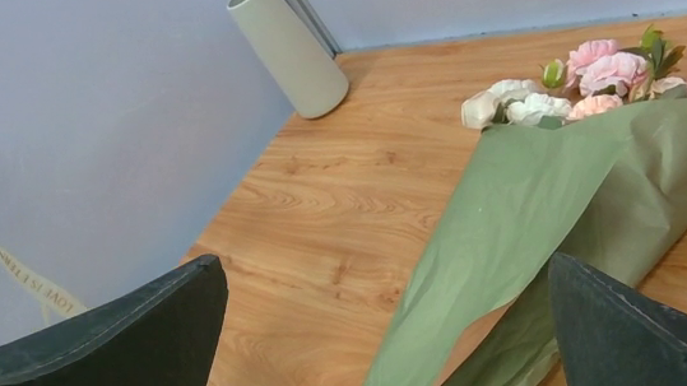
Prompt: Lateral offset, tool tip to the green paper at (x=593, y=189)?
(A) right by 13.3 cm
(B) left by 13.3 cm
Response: A

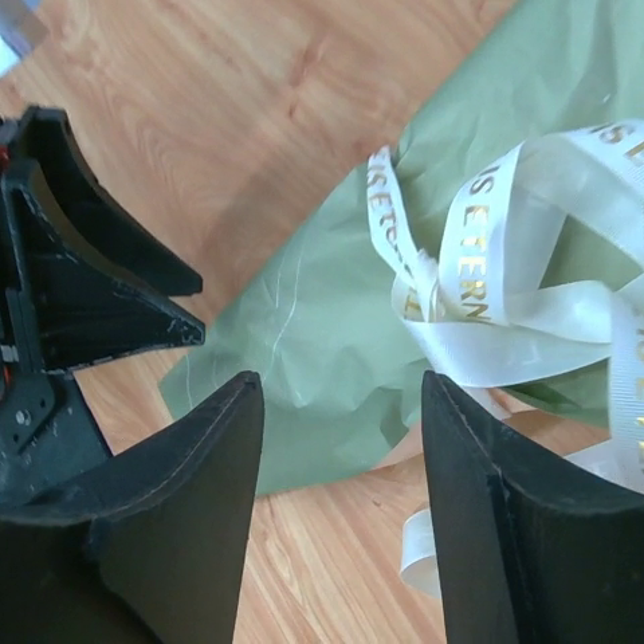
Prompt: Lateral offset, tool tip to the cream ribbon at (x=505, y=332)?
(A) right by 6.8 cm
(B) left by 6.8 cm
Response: A

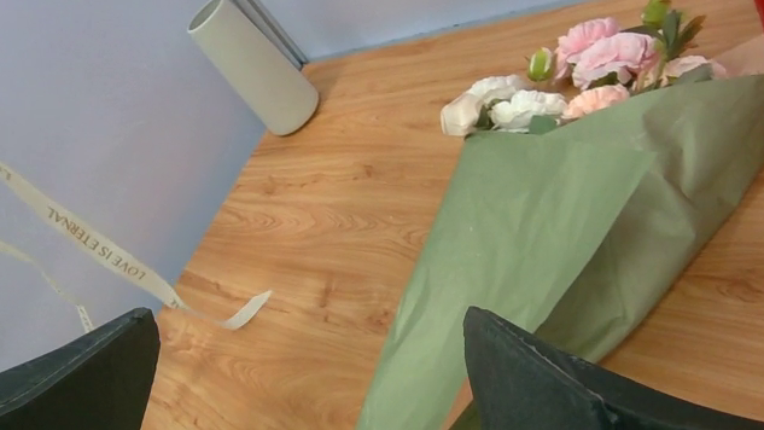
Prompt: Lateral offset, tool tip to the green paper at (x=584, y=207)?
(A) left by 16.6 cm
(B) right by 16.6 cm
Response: B

